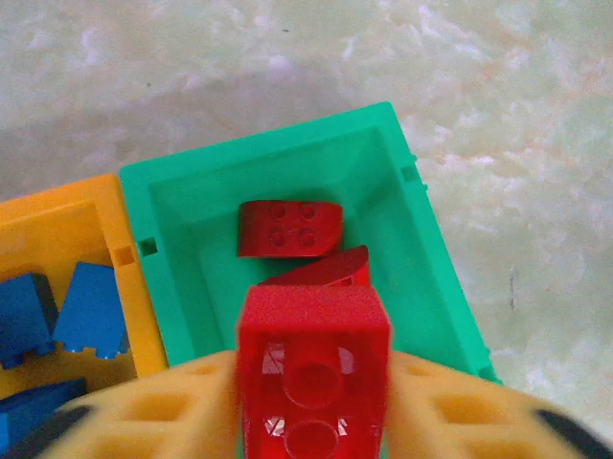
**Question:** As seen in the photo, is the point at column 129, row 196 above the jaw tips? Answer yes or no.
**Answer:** Yes

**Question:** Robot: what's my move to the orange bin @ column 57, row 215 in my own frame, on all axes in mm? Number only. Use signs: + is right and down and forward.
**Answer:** [-101, -5, +62]

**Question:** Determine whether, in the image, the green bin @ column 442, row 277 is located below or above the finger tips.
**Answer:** Above

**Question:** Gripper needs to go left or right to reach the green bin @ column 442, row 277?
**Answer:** right

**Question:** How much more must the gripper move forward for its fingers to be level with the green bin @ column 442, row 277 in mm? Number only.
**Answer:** 59

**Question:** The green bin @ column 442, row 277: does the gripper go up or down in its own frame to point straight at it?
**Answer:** down

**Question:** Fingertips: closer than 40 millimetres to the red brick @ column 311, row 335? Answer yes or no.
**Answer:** Yes

